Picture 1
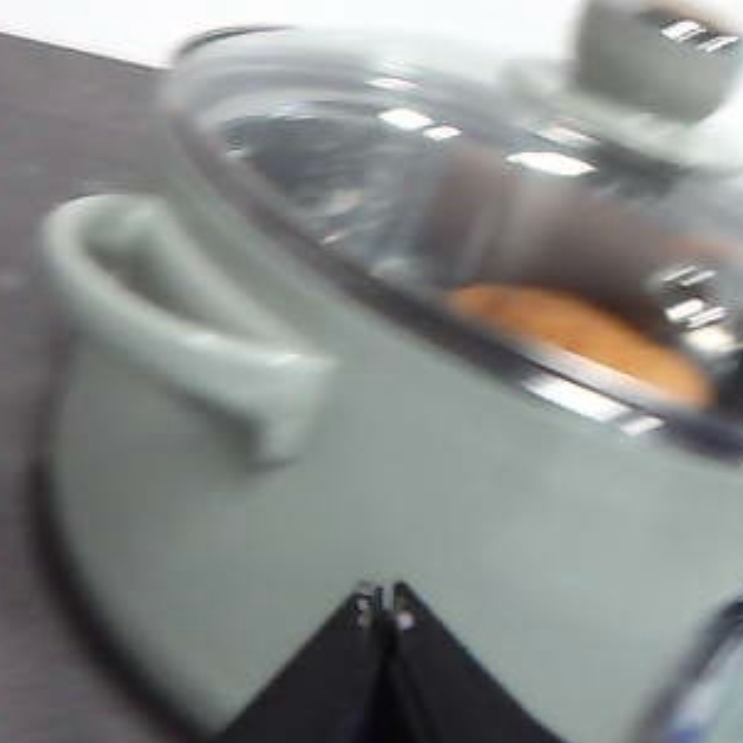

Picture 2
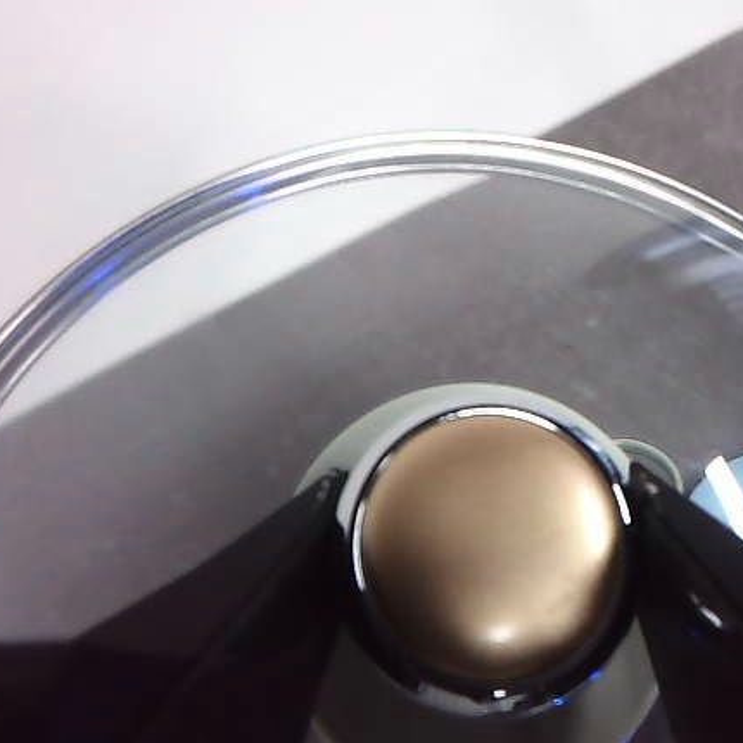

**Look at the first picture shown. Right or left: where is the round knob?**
Right

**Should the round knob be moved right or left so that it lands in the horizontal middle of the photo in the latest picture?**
Left

